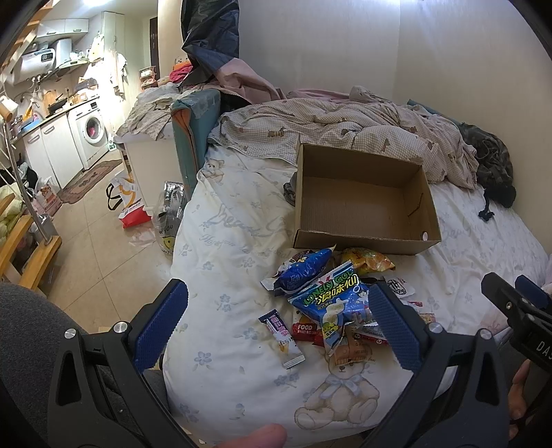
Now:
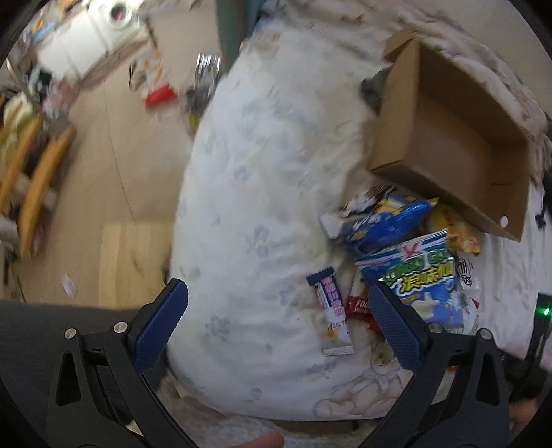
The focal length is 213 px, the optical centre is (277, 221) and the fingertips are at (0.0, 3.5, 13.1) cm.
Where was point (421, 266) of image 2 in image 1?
[331, 286]
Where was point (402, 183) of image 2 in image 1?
[314, 247]
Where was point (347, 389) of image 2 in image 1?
[318, 396]
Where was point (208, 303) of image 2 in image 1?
[194, 344]
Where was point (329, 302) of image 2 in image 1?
[276, 328]
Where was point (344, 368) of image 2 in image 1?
[306, 377]
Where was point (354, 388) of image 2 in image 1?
[324, 394]
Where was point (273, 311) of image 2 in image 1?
[240, 344]
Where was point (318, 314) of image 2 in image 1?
[274, 342]
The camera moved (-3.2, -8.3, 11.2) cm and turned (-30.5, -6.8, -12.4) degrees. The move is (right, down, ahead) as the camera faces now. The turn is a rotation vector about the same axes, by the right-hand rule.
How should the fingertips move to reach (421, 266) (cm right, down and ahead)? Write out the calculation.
In image 1: (331, 286)
Lens distortion: significant, but it mostly cancels in the depth
With the camera's turn undone = (331, 286) rotated by (30.5, 6.8, 12.4) degrees = (354, 184)
Shift in y = 184 - 266 = -82 px
Pixels from centre = 184 - 221 = -37 px
Depth = (focal length × move down - pixels from centre × move ahead) / shift = (213 × (-8.3) - (-37) × 11.2) / (-82) = (-1767.9 - (-414.4)) / (-82) = -1353.5 / (-82) = 16.5 cm
Right of the camera ≈ 13.7 cm
Down from the camera ≈ 4.3 cm
From the fingertips = (right, down, depth) - fingertips = (13.7, 4.3, 16.5) - (0.0, 3.5, 13.1) = (13.7, 0.8, 3.4) cm
Between the fingers? no
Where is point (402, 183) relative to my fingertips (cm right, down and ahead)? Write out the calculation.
In image 1: (314, 247)
Lens distortion: too large to triangulate
Depth by eye ≈ 22.6 cm
Right of the camera ≈ 15.4 cm
Down from the camera ≈ -4.6 cm
From the fingertips = (right, down, depth) - fingertips = (15.4, -4.6, 22.6) - (0.0, 3.5, 13.1) = (15.4, -8.1, 9.5) cm
Between the fingers? no
